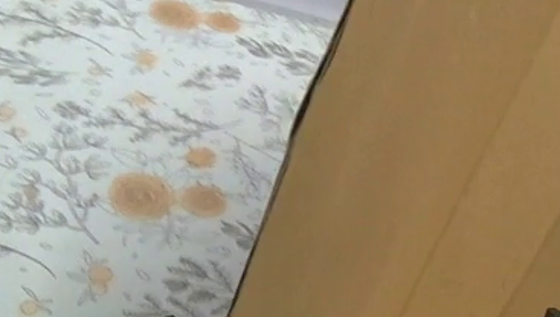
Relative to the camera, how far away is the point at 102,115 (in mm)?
485

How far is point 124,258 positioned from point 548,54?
26.6cm

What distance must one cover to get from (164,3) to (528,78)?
1.202 feet

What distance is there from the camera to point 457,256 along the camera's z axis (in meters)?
0.349

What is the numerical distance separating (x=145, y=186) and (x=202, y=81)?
119 millimetres

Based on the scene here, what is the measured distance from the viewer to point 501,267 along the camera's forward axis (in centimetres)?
34.9

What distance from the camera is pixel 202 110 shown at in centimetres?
51.1

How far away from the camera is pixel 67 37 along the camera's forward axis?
0.533 meters

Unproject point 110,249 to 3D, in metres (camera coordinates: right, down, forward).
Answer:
(-0.101, 0.056, 0.409)

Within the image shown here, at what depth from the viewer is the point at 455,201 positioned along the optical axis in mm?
331

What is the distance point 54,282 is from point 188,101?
0.183m

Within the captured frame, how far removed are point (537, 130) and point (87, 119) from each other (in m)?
0.304

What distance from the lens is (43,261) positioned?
39.4cm

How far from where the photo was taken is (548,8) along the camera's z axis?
0.937 feet

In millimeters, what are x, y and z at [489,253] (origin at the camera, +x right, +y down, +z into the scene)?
(115, 52, 346)

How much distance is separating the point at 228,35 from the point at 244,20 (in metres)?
0.032

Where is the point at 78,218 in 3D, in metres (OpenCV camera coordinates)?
(-0.121, 0.038, 0.419)

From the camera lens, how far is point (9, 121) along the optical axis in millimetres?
461
